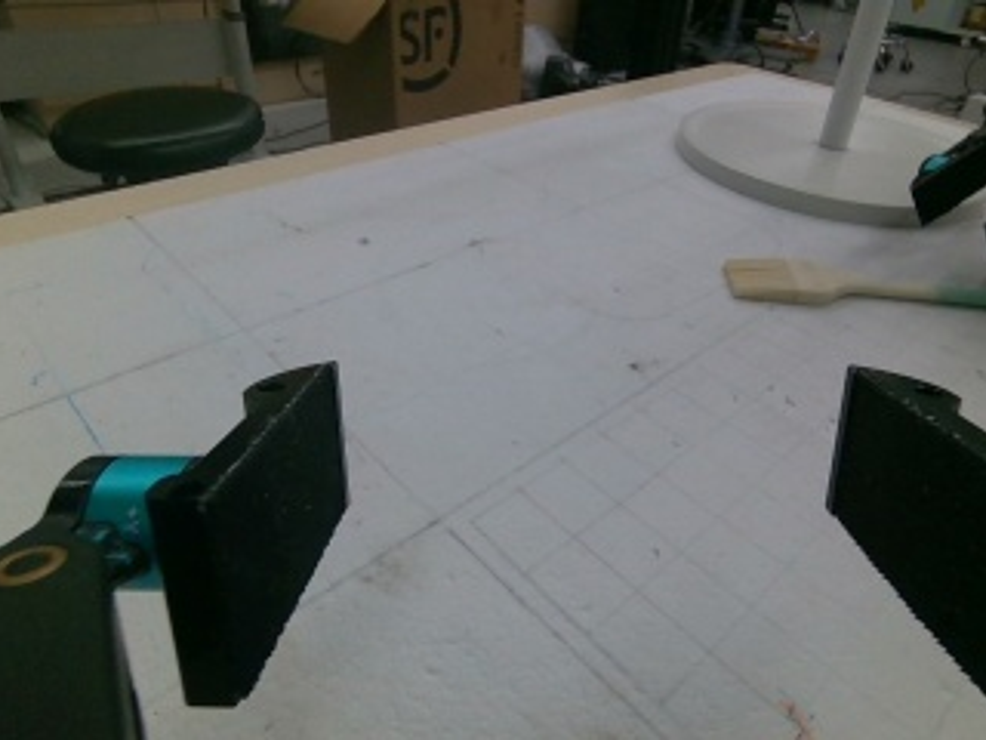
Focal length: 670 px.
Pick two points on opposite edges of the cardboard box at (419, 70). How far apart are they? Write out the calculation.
Physical span ~ 55.0 cm
Opposite edges: (325, 70), (519, 70)
Span in the image = 519 - 325 = 194 px
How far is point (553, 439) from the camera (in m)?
0.228
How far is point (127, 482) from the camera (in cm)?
7.5
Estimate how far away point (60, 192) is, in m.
1.718
